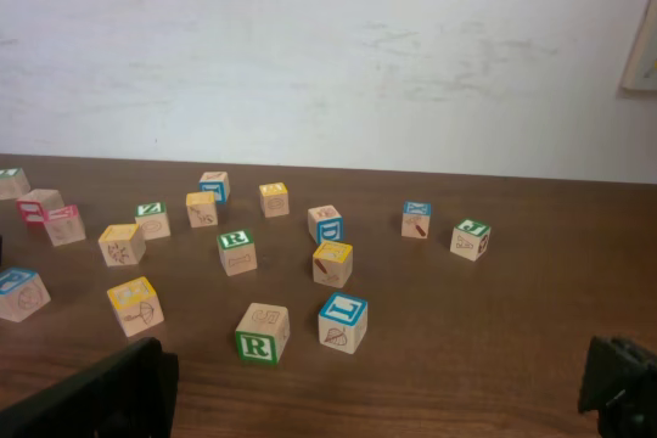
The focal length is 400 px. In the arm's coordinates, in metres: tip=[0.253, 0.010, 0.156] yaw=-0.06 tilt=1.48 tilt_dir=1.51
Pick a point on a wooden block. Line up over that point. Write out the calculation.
Wooden block: pixel (263, 327)
Where the gripper would land: below the picture
Error right in the picture ≈ -0.070 m
Error up in the picture ≈ 0.145 m
Picture right, in the arm's axes = (cos(yaw), sin(yaw)) = (cos(-0.06), sin(-0.06)) = (0.998, -0.060)
Picture up, in the arm's axes = (-sin(yaw), cos(yaw)) = (0.060, 0.998)
Move = error right · picture right + error up · picture up = -0.070 · (0.998, -0.060) + 0.145 · (0.060, 0.998) = (-0.061, 0.149) m
New position = tip + move = (0.253, 0.010) + (-0.061, 0.149) = (0.192, 0.159) m
Distance to move = √((-0.061)² + 0.149²) = 0.161 m
Lined up already (within 0.02 m)? 0.161 ≥ 0.02, so no
